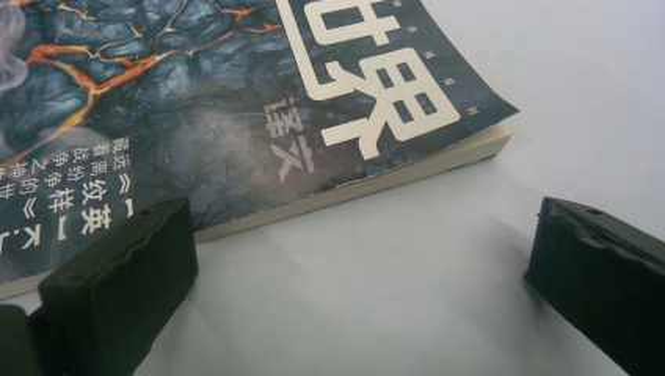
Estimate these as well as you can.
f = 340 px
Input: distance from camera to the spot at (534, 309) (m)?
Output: approx. 0.087 m
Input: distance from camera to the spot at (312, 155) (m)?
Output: approx. 0.105 m
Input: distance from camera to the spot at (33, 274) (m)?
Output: approx. 0.086 m
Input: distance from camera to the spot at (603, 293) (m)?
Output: approx. 0.066 m
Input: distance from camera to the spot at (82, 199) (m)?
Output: approx. 0.104 m
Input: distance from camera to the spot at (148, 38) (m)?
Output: approx. 0.121 m
